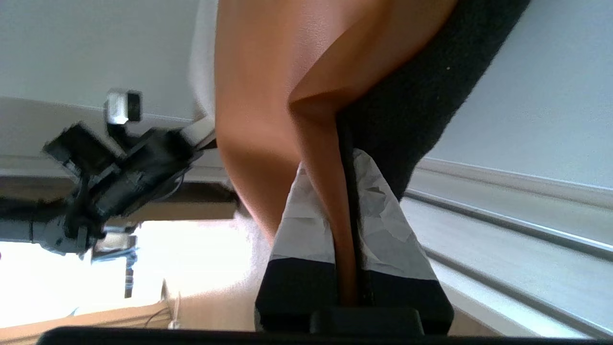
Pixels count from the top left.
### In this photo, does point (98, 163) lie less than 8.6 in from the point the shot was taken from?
Nope

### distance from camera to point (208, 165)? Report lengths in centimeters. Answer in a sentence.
Point (208, 165) sits 60.7 cm from the camera.

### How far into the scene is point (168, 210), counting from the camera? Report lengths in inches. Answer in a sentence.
Point (168, 210) lies at roughly 33.0 in from the camera.

